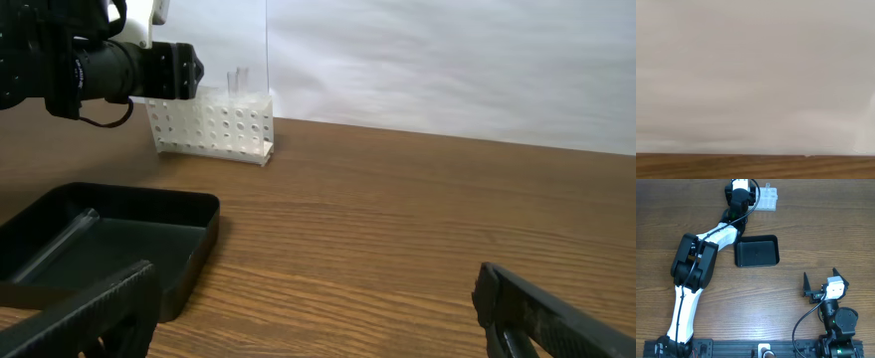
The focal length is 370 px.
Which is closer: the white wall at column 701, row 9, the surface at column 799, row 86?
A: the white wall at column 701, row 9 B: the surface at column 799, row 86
A
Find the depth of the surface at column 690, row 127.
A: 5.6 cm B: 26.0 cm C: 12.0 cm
B
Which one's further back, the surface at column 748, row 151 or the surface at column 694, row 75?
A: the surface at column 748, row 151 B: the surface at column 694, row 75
A
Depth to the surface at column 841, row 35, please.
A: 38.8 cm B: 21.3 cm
B
